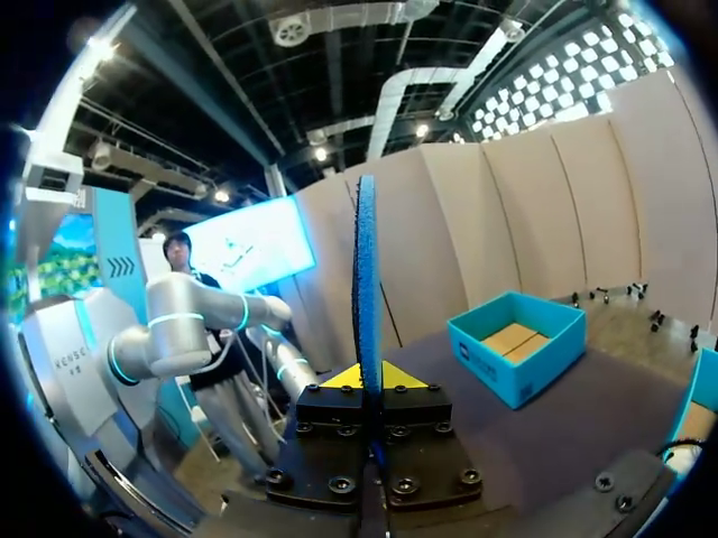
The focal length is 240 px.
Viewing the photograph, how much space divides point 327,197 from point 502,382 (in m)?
1.872

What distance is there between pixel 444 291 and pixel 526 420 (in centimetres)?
157.1

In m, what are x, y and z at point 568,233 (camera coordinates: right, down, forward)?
(1.903, -0.417, 1.725)

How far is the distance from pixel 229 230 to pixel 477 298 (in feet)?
6.976

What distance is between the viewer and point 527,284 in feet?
6.884

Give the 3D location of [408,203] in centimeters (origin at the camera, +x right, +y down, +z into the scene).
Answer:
(27.5, -58.8, 183.9)

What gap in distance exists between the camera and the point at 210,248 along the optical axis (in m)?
1.488

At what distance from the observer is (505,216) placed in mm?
2033

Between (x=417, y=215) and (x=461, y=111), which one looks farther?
(x=461, y=111)

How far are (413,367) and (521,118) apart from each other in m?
5.103

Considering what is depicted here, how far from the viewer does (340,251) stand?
1.990 metres

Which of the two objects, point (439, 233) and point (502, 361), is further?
point (439, 233)

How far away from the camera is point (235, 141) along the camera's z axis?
12.196 feet

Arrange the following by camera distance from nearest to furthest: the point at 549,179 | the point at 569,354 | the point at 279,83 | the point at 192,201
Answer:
1. the point at 569,354
2. the point at 549,179
3. the point at 279,83
4. the point at 192,201

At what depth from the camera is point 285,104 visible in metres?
3.515

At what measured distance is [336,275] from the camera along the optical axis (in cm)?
202.8

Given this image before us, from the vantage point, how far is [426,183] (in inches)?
70.25

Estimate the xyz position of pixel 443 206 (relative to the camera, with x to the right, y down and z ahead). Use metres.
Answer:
(0.551, -0.555, 1.783)

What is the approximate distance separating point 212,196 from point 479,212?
5.906 metres

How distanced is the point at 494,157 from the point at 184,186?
6.041 meters

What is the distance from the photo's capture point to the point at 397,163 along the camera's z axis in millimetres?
1793

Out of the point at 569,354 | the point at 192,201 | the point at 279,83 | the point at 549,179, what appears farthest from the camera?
the point at 192,201

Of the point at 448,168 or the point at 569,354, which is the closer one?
the point at 569,354
